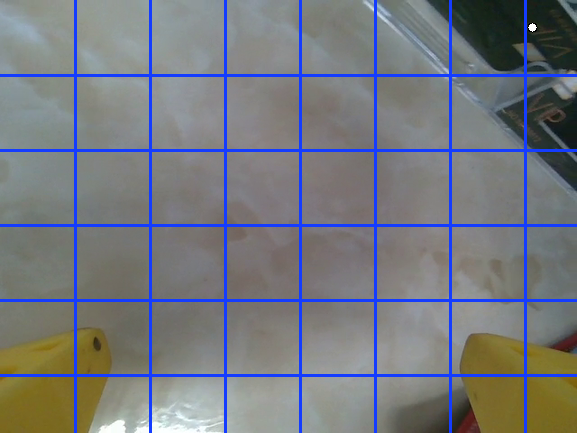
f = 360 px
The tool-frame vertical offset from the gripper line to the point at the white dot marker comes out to 79 mm up.
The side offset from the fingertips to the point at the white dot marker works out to 89 mm to the right.
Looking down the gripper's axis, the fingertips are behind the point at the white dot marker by 76 mm.
